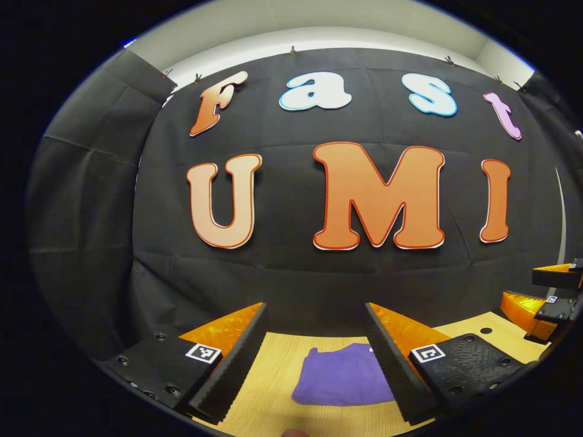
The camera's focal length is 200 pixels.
Prompt: From where this photo was taken, how far away is pixel (173,144)? Tell me briefly.
Response: The distance from the camera to pixel (173,144) is 0.670 meters.

Prompt: From where this photo was taken, how far away is pixel (194,118)? Tell me briefly.
Response: The distance from the camera to pixel (194,118) is 0.651 meters.

Prompt: From where this photo was taken, how far away is pixel (381,150)? Tell me briefly.
Response: The distance from the camera to pixel (381,150) is 0.457 meters.

